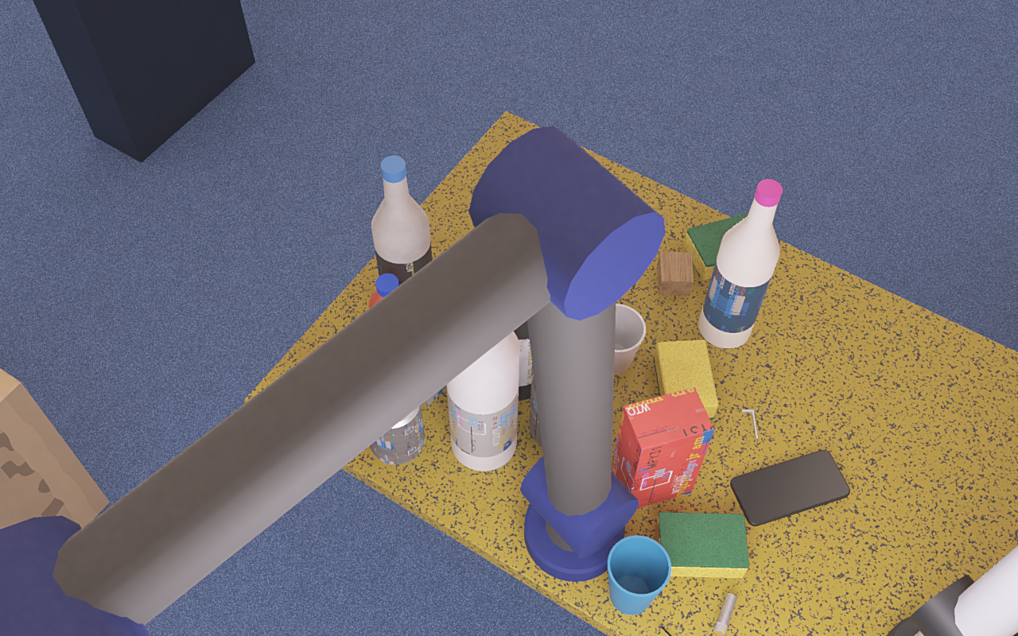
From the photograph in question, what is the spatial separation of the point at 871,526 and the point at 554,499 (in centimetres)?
45.2

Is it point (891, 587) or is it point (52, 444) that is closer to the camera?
point (891, 587)

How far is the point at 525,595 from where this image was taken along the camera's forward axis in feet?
6.649

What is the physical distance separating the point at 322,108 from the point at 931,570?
1964mm

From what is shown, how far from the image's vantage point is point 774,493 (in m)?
1.361

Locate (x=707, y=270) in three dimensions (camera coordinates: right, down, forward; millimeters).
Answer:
(291, -70, 1540)

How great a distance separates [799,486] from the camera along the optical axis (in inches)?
53.79

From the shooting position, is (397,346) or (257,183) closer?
(397,346)

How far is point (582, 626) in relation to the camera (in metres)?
1.994

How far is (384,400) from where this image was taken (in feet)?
2.252

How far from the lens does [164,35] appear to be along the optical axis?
2.493 metres

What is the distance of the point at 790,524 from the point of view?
4.416 ft

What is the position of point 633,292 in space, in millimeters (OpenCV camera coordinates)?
(184, -38, 1548)

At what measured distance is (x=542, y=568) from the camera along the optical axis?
1299mm

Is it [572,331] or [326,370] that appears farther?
[572,331]

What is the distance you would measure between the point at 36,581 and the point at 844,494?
1.025m

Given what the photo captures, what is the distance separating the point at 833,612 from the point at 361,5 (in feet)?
7.419
